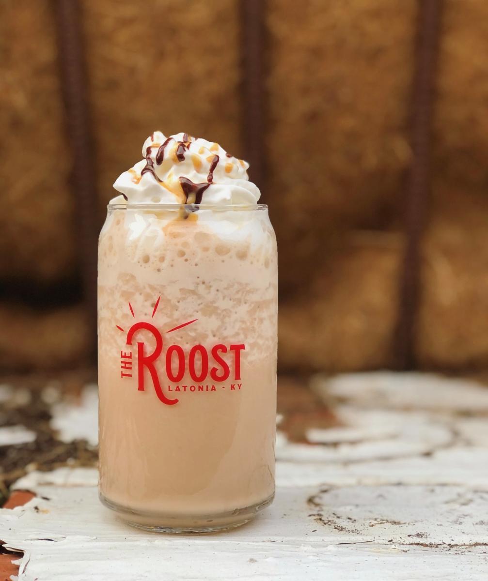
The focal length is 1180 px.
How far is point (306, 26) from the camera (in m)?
0.683
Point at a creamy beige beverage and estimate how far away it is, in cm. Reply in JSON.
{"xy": [188, 341], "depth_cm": 48.2}
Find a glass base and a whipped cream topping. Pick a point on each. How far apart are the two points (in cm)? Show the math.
Glass base: pixel (186, 520), depth ≈ 49.2 cm
Whipped cream topping: pixel (185, 174), depth ≈ 49.3 cm
Difference in the image plane ≈ 14.4 cm
Depth difference = 49.3 - 49.2 = 0.1 cm
Distance = √(difference in the image plane² + depth difference²) = √(14.4² + 0.1²) = 14.4 cm
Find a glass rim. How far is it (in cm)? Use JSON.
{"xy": [188, 206], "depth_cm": 48.2}
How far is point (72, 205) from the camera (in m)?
0.732
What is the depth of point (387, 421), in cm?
67.1
